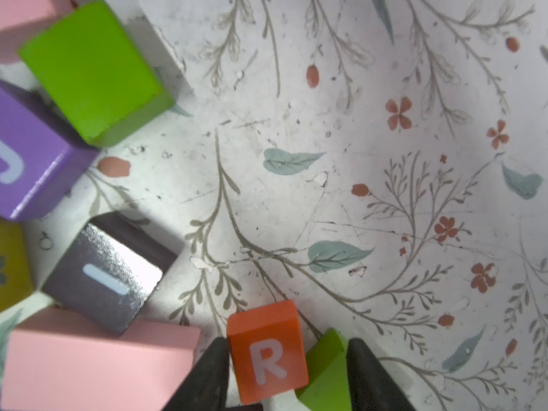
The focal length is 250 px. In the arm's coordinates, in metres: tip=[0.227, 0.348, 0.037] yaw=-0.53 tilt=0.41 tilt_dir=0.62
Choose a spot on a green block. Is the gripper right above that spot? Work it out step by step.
Green block: pixel (85, 61)
Spot straight below the gripper: (288, 351)
Gap right in the image ≈ -0.064 m
Gap up in the image ≈ 0.096 m
Image right, in the arm's axes = (cos(yaw), sin(yaw)) = (cos(-0.53), sin(-0.53)) = (0.863, -0.506)
Image up, in the arm's axes = (-sin(yaw), cos(yaw)) = (0.506, 0.863)
Move = gap right × image right + gap up × image up = -0.064 × (0.863, -0.506) + 0.096 × (0.506, 0.863) = (-0.007, 0.115) m
New position = tip + move = (0.227, 0.348) + (-0.007, 0.115) = (0.220, 0.463) m
Distance to move = √((-0.007)² + 0.115²) = 0.115 m
Lined up (within 0.02 m)? 0.115 ≥ 0.02, so no
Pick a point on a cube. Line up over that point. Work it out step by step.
Cube: pixel (107, 274)
Spot straight below the gripper: (288, 351)
Gap right in the image ≈ -0.064 m
Gap up in the image ≈ 0.032 m
Image right, in the arm's axes = (cos(yaw), sin(yaw)) = (cos(-0.53), sin(-0.53)) = (0.863, -0.506)
Image up, in the arm's axes = (-sin(yaw), cos(yaw)) = (0.506, 0.863)
Move = gap right × image right + gap up × image up = -0.064 × (0.863, -0.506) + 0.032 × (0.506, 0.863) = (-0.039, 0.060) m
New position = tip + move = (0.227, 0.348) + (-0.039, 0.060) = (0.188, 0.408) m
Distance to move = √((-0.039)² + 0.060²) = 0.072 m
Already lined up (within 0.02 m)? 0.072 ≥ 0.02, so no
